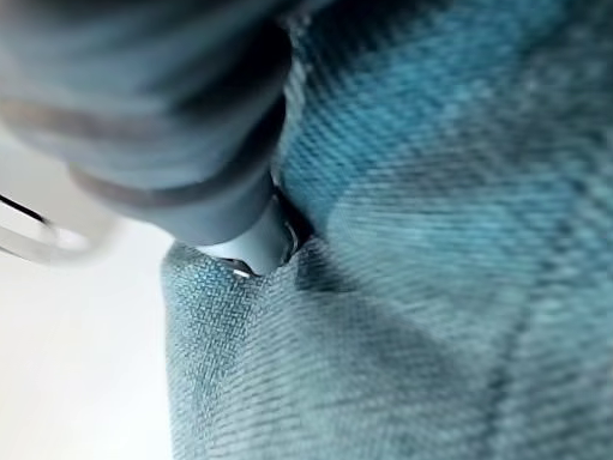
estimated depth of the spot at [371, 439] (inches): 3
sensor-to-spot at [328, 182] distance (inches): 3
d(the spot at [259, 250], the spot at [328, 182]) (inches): 1
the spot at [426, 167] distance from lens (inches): 3
